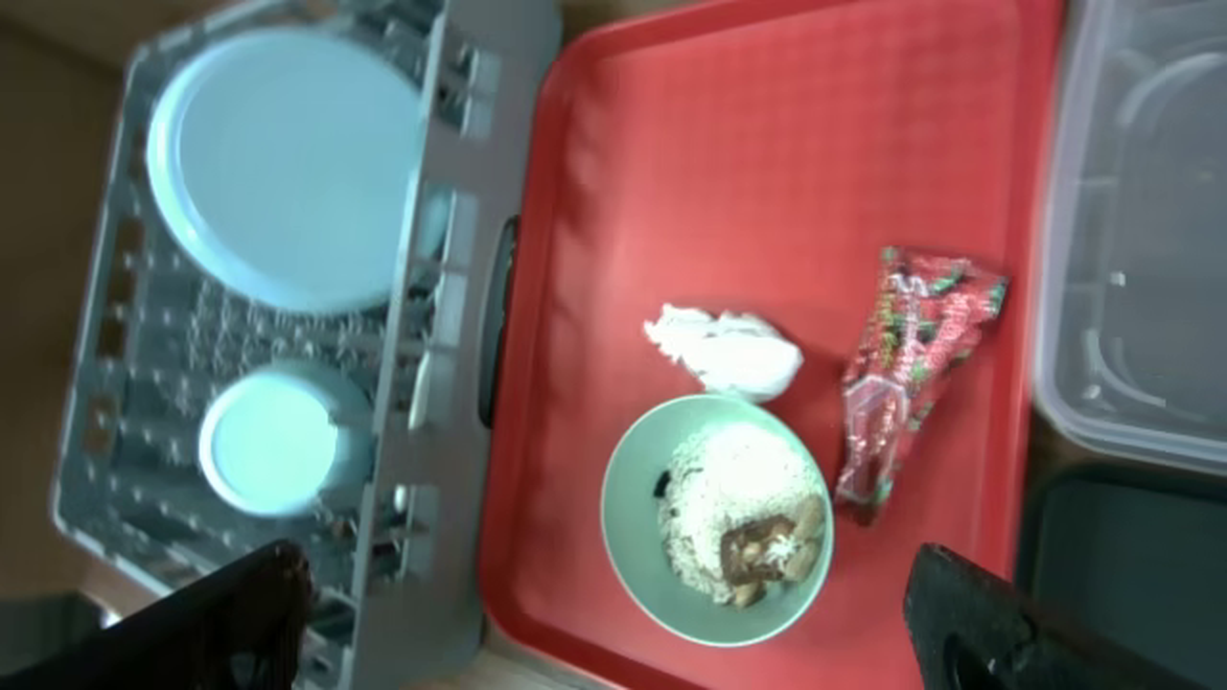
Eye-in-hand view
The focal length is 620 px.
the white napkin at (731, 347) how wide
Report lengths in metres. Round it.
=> 0.04 m
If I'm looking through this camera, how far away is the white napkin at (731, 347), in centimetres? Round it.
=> 32 cm
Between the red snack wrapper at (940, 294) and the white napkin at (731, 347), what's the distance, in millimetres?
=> 102 mm
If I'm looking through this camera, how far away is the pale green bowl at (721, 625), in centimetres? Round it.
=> 31 cm
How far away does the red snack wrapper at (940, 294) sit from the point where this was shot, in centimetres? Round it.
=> 29 cm
